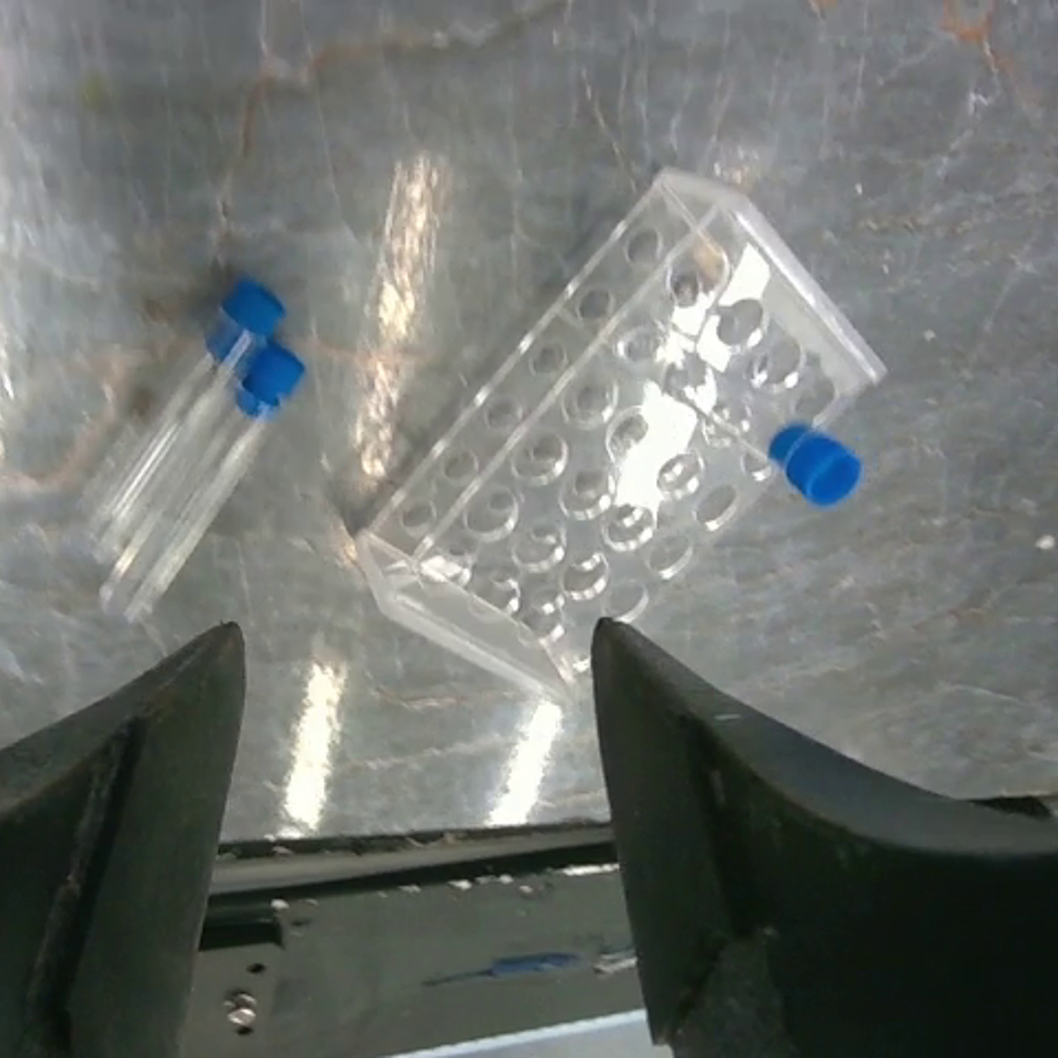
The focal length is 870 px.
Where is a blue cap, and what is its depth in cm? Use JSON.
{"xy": [823, 468], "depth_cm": 17.3}
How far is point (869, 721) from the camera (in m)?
0.380
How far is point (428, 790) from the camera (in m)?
0.318
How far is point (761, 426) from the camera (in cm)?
27.3
